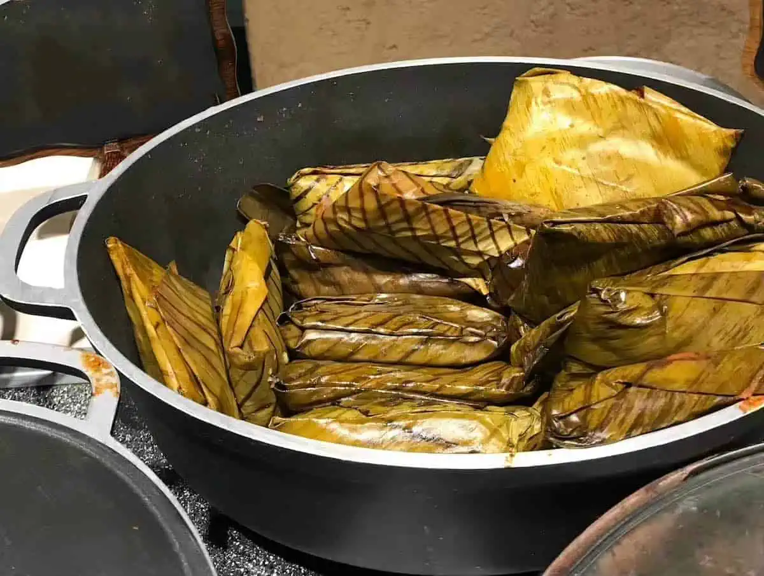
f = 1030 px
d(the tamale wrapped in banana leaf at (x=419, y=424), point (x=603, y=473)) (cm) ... 11.6
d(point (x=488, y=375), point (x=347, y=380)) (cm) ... 8.8
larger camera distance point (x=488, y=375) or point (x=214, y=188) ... point (x=214, y=188)
